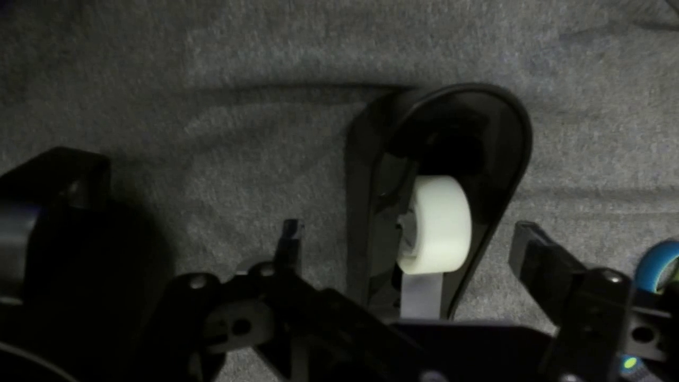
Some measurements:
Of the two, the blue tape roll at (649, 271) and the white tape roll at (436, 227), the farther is the blue tape roll.
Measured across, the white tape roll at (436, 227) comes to 28 mm.
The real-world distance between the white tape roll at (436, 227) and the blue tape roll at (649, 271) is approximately 209 mm.
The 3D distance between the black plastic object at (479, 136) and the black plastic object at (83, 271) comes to 148 mm.
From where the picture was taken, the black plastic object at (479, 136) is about 144 mm away.
